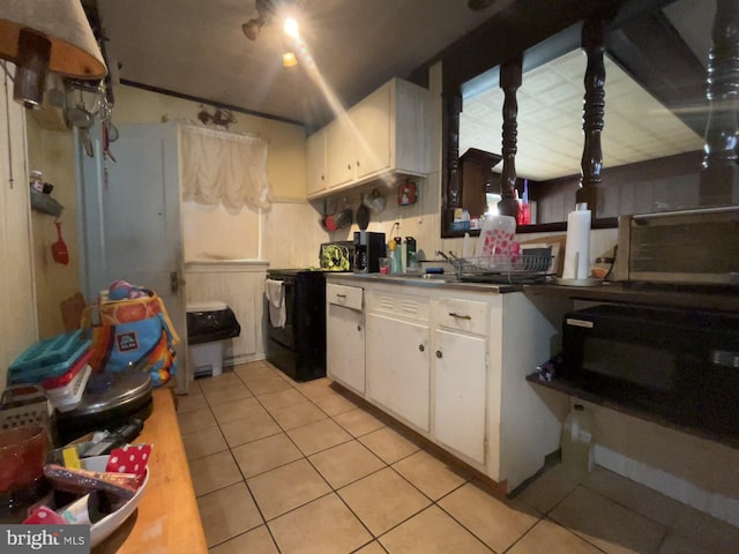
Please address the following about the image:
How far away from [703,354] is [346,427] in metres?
1.66

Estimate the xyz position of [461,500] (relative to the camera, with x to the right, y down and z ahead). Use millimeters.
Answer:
(394, 960, 1352)

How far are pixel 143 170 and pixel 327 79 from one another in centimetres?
159

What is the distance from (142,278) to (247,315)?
1029 millimetres

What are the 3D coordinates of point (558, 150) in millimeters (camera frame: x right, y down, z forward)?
(2109, -1413, 3514)

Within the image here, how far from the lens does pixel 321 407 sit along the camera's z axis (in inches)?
85.7

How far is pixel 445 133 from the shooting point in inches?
91.2

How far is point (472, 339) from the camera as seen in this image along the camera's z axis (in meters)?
1.38

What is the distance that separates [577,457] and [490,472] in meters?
0.54

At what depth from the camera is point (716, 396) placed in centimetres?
92

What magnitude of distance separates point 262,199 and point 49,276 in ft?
5.65

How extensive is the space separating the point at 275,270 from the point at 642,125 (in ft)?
10.8

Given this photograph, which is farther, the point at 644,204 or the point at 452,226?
the point at 452,226

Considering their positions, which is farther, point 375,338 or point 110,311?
point 375,338

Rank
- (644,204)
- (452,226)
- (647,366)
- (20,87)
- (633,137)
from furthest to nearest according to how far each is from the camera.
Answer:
(633,137) > (452,226) > (644,204) > (647,366) > (20,87)

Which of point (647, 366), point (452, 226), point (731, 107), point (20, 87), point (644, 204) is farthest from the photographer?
point (452, 226)

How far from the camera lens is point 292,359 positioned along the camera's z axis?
2666mm

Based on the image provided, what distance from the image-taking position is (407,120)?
2.34 metres

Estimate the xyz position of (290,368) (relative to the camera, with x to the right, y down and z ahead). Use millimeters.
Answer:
(-685, 795, 2725)

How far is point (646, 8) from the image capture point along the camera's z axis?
1.45m

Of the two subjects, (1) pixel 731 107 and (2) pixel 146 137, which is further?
(2) pixel 146 137

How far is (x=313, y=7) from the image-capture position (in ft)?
6.06

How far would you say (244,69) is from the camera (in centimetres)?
249
